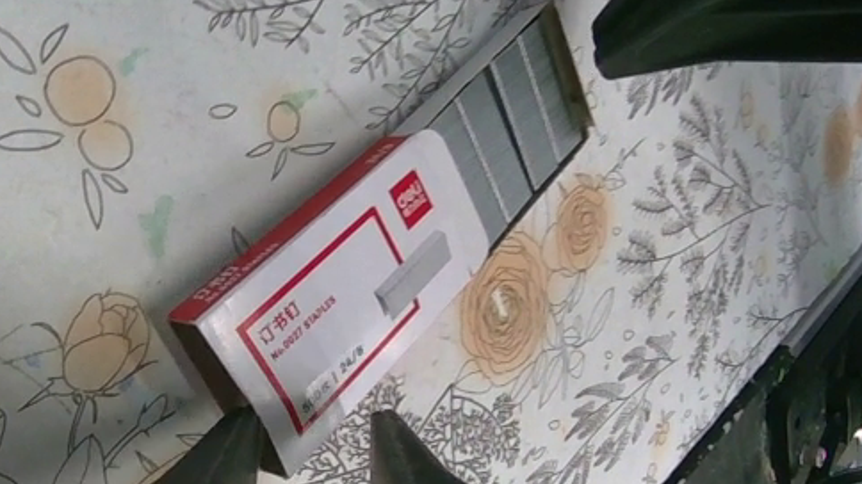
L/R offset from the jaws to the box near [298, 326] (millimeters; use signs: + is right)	-3
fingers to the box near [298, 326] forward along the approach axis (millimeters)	12
